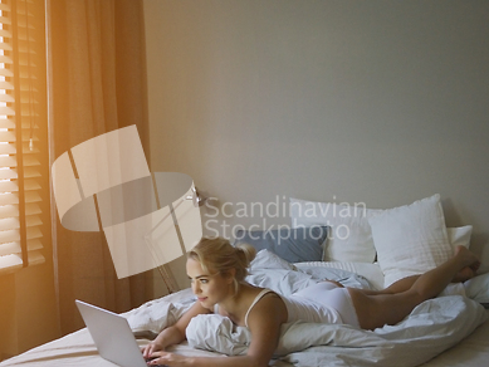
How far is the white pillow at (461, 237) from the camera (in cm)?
286.7
